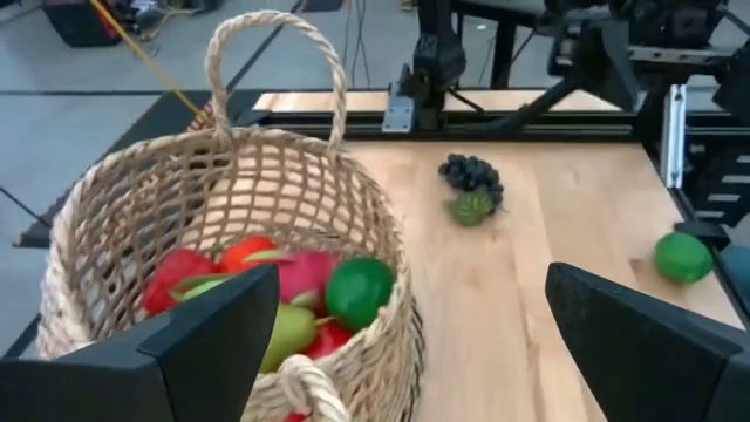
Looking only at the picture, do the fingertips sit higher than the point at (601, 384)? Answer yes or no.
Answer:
Yes.
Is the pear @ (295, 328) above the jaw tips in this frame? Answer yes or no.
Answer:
No.
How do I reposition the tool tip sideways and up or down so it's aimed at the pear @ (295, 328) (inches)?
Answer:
The offset is 3.1in left and 5.6in down.
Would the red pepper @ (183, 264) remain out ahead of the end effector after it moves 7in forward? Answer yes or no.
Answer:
yes
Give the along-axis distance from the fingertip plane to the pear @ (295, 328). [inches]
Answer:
6.7in from the fingertips.
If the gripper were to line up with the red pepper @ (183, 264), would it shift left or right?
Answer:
I'm going with left.
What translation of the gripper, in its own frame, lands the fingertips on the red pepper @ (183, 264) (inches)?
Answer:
You'd move 9.0in left, 5.5in down and 11.0in forward.
